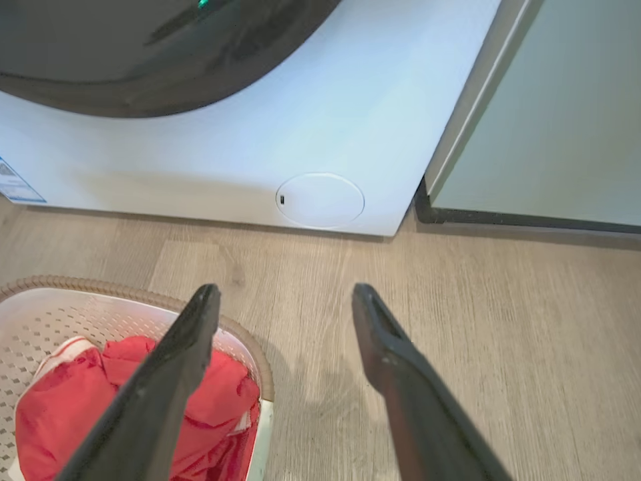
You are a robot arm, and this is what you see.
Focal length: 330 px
Measured from the camera, the point at <124, 210> is 45.6 cm away.
The straight-line distance between the point at <501, 23> and the point at <348, 108> is 12.3 cm.
Looking at the point at <348, 108> and the point at <312, 409>, the one further back is the point at <312, 409>.
Of the point at <479, 401> and the point at <588, 48>, the camera is closer to the point at <588, 48>.
Looking through the camera, the point at <441, 28> is about 23.6 cm away.
The range from the camera to the point at <501, 23> is 24.9 cm.
The distance separating the point at <588, 48> and the point at <479, 401> is roughly 36.5 cm.
